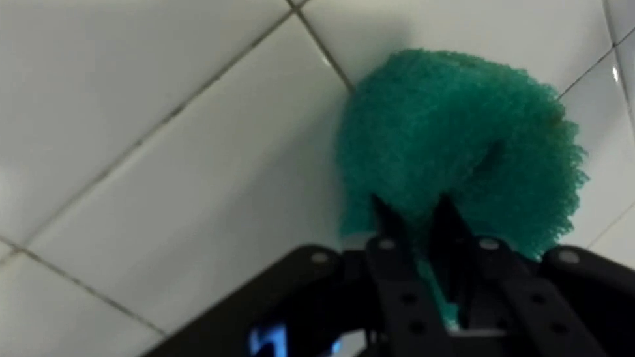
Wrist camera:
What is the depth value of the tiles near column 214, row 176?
16 cm
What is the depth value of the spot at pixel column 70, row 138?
14 cm
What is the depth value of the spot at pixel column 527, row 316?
9 cm
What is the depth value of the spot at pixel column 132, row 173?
15 cm
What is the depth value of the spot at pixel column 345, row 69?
17 cm
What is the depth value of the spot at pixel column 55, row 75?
13 cm
